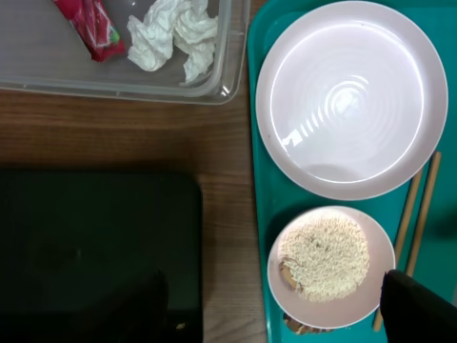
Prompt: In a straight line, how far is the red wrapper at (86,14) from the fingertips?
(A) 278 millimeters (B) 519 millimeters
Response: A

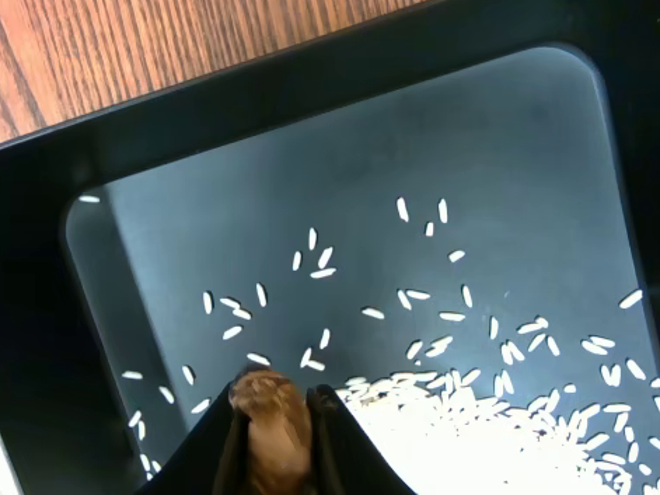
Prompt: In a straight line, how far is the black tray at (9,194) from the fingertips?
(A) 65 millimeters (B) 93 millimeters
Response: B

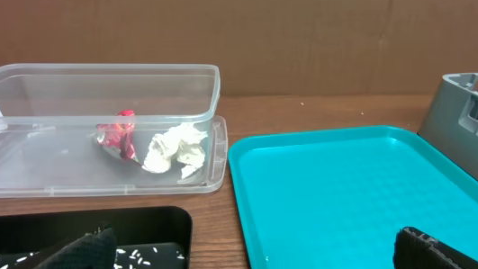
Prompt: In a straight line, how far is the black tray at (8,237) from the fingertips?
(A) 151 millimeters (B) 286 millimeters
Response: B

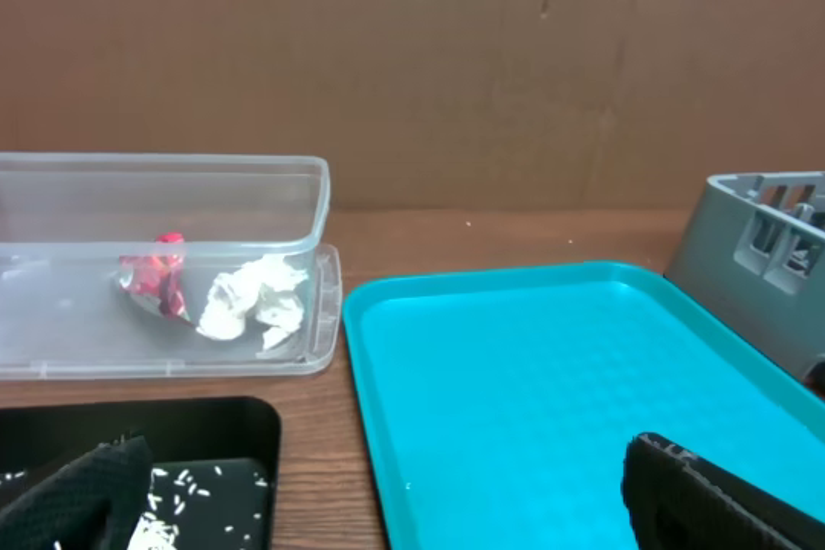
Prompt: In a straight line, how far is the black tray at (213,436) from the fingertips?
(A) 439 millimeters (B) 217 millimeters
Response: B

